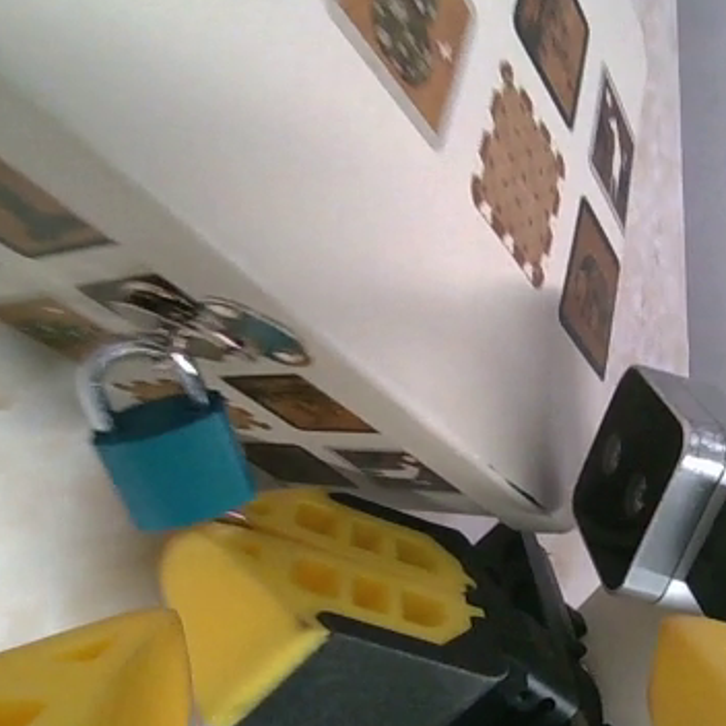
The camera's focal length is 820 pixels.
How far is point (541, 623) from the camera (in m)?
0.190
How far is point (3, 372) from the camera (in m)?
0.170
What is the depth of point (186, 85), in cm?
10.4
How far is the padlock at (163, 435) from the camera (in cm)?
15.6
